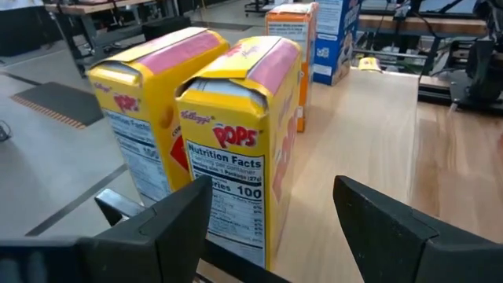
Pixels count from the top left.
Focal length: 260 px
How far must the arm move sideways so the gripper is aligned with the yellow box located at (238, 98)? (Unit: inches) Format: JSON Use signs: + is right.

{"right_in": -0.6}

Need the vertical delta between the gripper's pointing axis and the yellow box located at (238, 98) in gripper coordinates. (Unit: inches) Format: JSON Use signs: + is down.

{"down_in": -1.6}

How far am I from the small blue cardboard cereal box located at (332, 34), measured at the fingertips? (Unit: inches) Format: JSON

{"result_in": 11.7}

